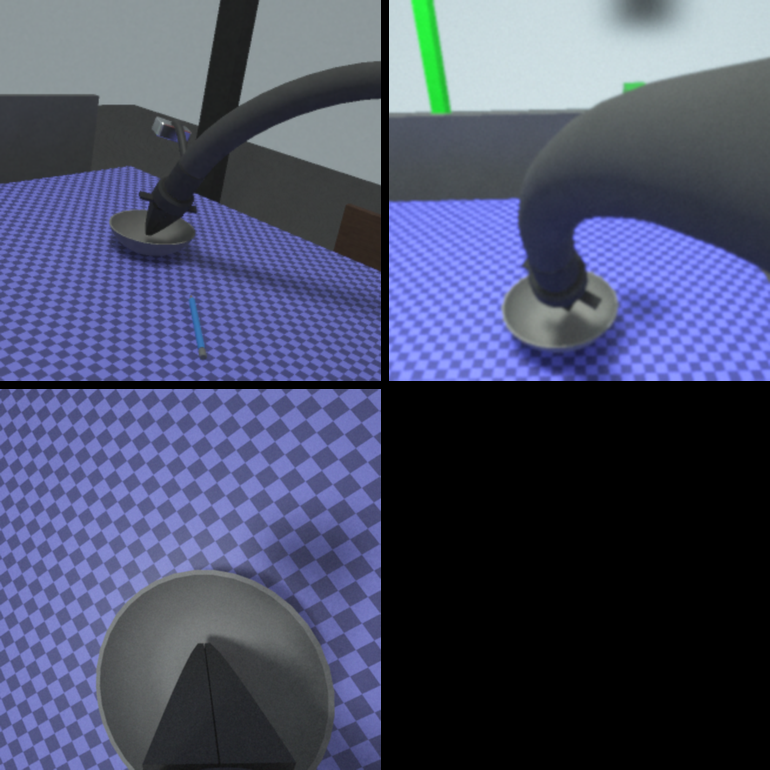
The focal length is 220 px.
the bowl @ [241, 636] camera distance (centimeters): 16.2
range to pixel [193, 580] (centimeters): 14.4
camera range to pixel [158, 477] (centimeters): 18.6
